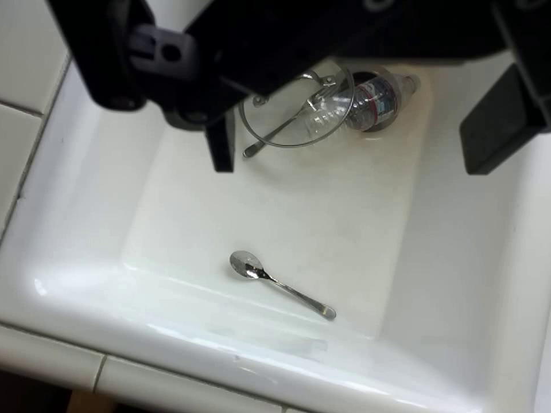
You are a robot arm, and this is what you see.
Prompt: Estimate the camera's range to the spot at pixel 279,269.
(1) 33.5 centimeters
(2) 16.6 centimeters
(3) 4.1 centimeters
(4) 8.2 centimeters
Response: 1

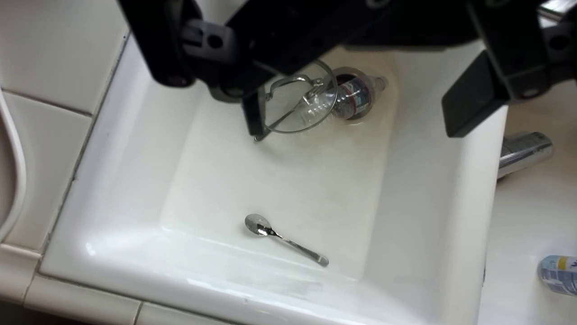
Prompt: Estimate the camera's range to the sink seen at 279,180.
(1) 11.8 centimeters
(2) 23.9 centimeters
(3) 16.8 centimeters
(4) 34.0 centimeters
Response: 4

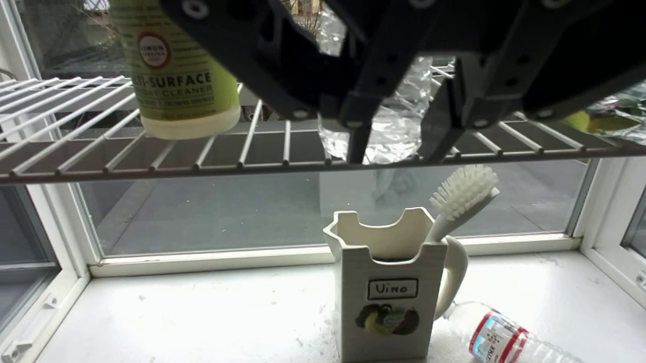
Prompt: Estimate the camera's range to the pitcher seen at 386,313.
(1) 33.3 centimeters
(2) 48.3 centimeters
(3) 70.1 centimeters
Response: 2

